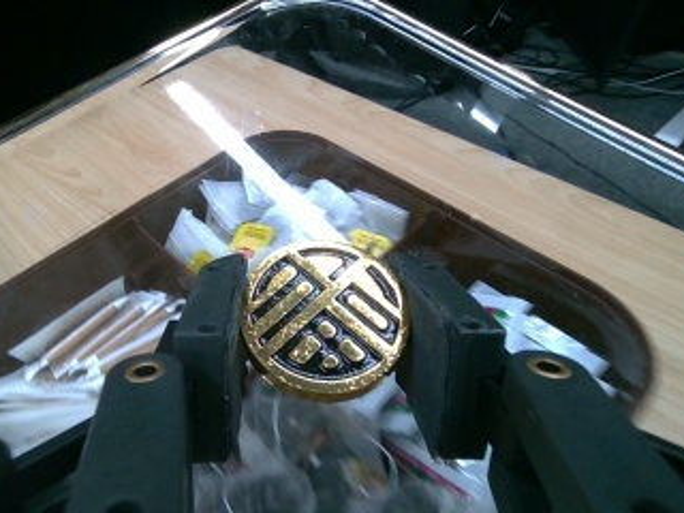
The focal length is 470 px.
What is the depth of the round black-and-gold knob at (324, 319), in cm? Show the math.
Real span ≈ 3.1 cm
Edges: (324, 242), (324, 400)
Span in the image = 400 − 242 = 158 px
Depth = focal length × real span / span in the image = 470 × 3.1 / 158 = 9.2 cm
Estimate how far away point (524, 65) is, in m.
1.672
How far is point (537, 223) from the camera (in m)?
0.329
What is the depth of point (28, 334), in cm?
25.4
